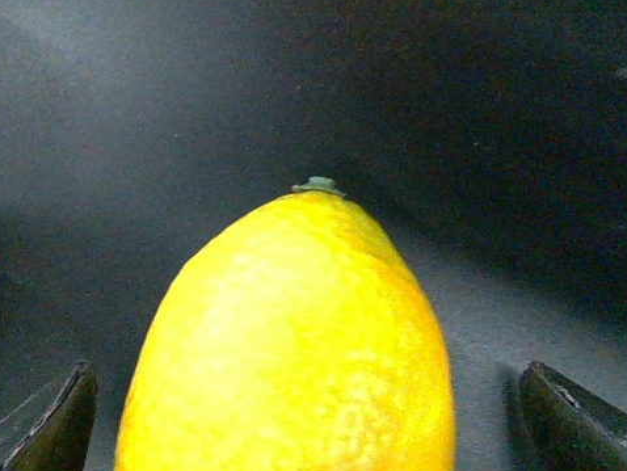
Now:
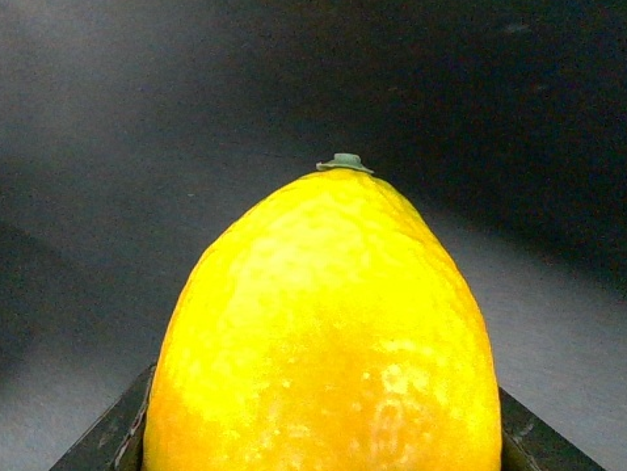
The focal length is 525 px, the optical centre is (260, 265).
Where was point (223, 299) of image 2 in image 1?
moved
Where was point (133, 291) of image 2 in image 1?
hidden
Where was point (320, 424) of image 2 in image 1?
moved
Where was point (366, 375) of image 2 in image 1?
moved
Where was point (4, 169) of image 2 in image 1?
[23, 224]
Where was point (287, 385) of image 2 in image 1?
moved
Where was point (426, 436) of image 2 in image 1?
moved
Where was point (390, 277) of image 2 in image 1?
moved
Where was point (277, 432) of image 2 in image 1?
moved
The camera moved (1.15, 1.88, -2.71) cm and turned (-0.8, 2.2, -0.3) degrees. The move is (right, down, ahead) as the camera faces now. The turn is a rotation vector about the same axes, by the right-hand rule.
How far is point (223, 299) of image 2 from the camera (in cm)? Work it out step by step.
Same point in image 1: it moved, so can't triangulate
Estimated depth ≈ 7.2 cm
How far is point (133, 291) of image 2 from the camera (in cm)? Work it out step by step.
Same point in image 1: hidden, so can't triangulate
Estimated depth ≈ 16.6 cm
